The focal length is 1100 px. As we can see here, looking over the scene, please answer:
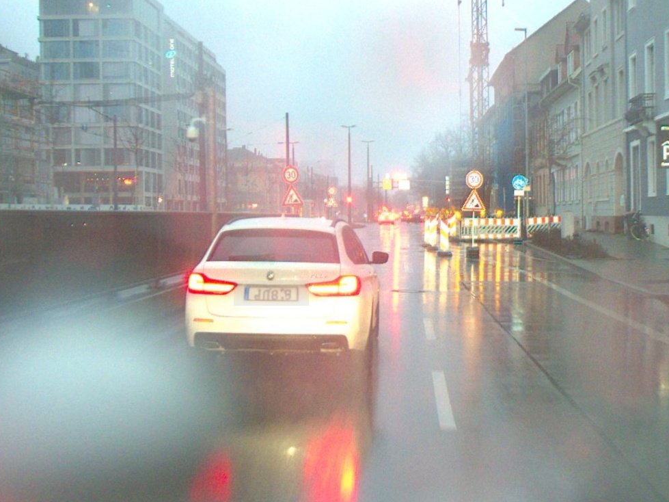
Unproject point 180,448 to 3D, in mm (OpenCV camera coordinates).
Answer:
(-1319, 1620, 9652)

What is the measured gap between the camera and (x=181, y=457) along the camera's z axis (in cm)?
960

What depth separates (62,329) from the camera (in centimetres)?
1005

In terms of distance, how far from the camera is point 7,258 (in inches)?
369

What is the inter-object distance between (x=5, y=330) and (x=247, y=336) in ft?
6.56

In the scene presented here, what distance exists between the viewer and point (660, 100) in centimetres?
4221

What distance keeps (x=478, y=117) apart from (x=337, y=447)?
132 ft

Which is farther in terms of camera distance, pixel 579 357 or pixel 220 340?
pixel 579 357

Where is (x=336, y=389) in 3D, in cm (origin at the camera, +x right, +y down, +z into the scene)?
(2, 114, 959)

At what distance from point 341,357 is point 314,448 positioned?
30.5 inches

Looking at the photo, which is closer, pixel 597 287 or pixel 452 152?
pixel 452 152

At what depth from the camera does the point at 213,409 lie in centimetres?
958

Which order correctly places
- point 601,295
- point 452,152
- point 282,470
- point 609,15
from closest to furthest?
1. point 282,470
2. point 452,152
3. point 601,295
4. point 609,15

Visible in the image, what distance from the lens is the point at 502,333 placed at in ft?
160

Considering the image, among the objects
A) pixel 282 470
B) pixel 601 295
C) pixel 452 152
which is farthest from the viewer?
pixel 601 295

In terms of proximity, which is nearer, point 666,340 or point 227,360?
point 227,360

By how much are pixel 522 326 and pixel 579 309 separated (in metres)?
2.60

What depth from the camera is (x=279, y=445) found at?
9.57 meters

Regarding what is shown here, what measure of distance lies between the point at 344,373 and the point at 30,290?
2.88 m

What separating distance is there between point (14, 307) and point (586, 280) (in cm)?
4087

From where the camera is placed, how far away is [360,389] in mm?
9581

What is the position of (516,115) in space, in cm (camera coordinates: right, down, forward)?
(653, -459, 3899)

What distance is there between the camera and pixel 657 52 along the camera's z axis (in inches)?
1682
